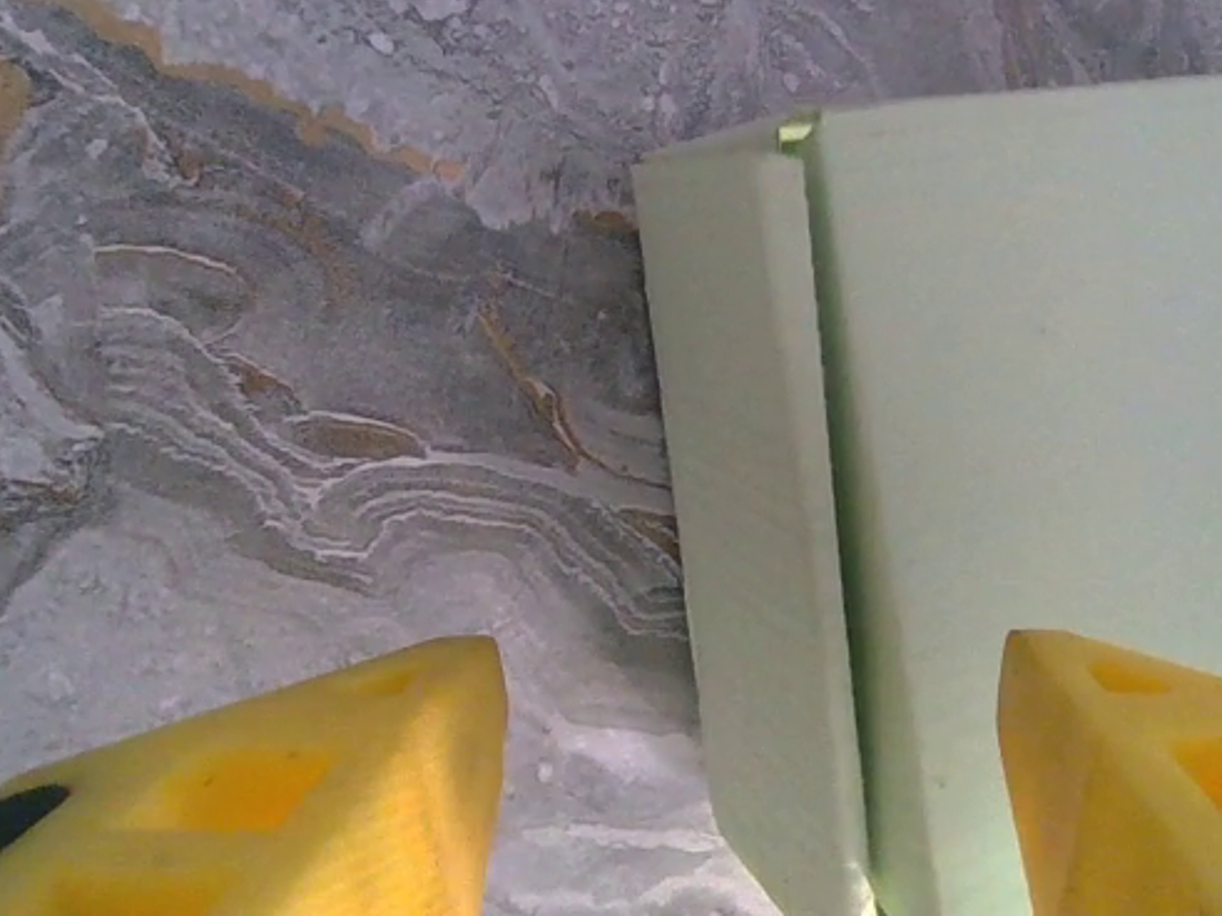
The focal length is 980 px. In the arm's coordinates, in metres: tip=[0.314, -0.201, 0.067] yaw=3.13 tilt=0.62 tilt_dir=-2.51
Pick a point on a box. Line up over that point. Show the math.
Box: pixel (1138, 367)
Going straight down, the gripper lands at: (564, 538)
Error right in the image ≈ 0.063 m
Error up in the image ≈ 0.026 m
Image right, in the arm's axes = (cos(yaw), sin(yaw)) = (cos(3.13), sin(3.13)) = (-1.000, 0.012)
Image up, in the arm's axes = (-sin(yaw), cos(yaw)) = (-0.012, -1.000)
Move = error right × image right + error up × image up = 0.063 × (-1.000, 0.012) + 0.026 × (-0.012, -1.000) = (-0.063, -0.025) m
New position = tip + move = (0.314, -0.201) + (-0.063, -0.025) = (0.251, -0.226) m
Distance to move = √((-0.063)² + (-0.025)²) = 0.068 m
Already lined up (within 0.02 m)? 0.068 ≥ 0.02, so no
